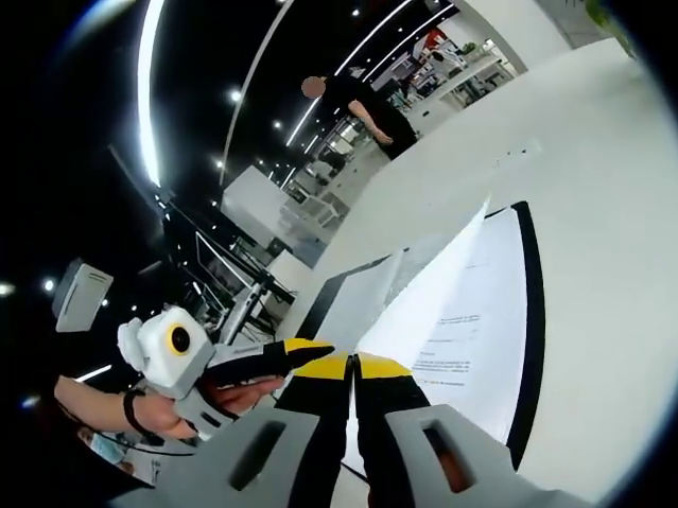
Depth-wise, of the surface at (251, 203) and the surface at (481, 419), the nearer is the surface at (481, 419).
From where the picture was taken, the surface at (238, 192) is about 14 ft away.
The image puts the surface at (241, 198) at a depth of 14 ft.
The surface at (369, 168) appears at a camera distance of 8 ft.
